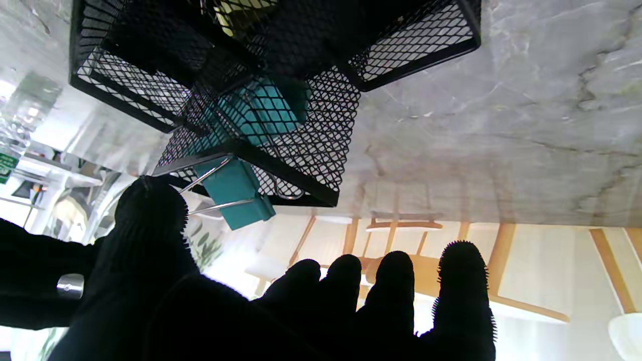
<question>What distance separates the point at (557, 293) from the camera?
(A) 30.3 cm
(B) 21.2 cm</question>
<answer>(A)</answer>
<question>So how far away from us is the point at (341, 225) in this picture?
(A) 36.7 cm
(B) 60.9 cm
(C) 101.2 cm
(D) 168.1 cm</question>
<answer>(B)</answer>
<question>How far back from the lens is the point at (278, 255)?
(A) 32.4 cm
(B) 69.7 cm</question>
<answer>(B)</answer>
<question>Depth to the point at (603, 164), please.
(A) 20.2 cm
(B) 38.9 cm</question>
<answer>(A)</answer>
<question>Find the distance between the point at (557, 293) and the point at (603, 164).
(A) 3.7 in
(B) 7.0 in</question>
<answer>(B)</answer>
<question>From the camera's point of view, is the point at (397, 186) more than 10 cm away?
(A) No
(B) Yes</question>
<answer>(B)</answer>
